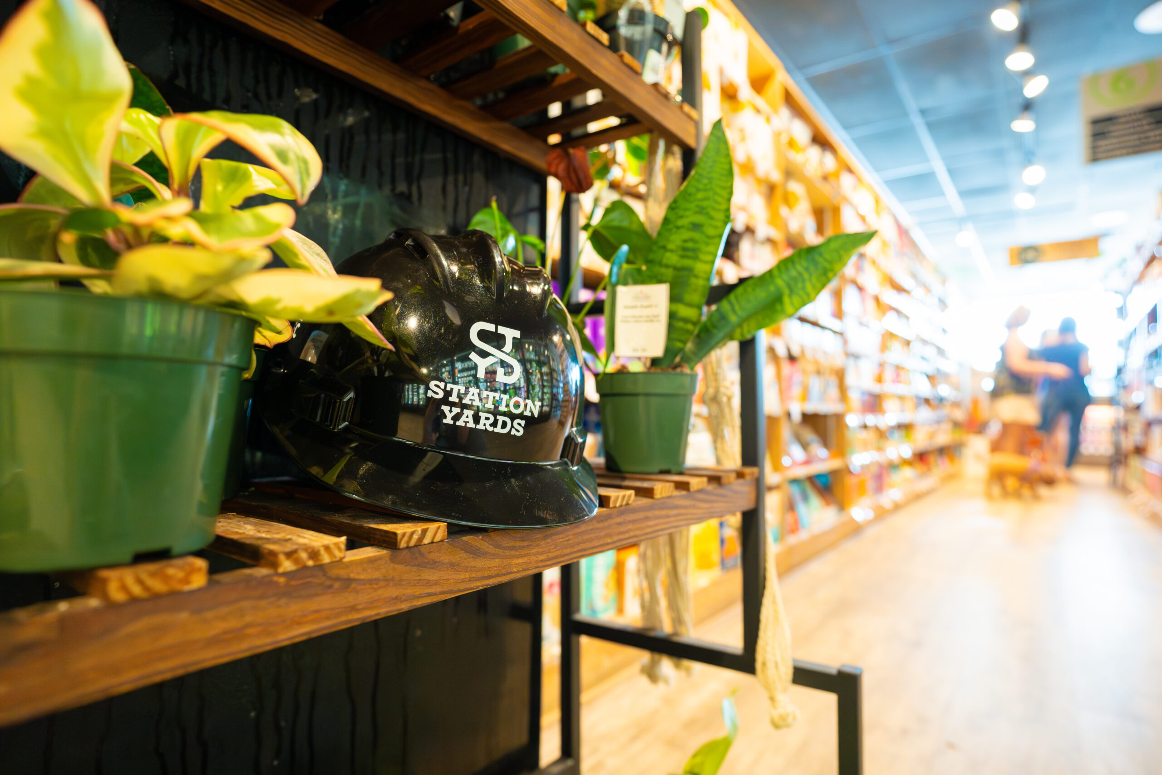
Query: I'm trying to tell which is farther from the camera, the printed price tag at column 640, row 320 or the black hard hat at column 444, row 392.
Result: printed price tag
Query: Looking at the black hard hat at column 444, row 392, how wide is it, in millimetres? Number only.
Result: 215
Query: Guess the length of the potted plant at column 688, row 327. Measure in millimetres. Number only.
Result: 372
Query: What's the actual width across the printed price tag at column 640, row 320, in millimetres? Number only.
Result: 56
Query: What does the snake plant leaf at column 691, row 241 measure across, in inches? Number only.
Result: 2.6
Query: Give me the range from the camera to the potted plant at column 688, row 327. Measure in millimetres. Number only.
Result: 787
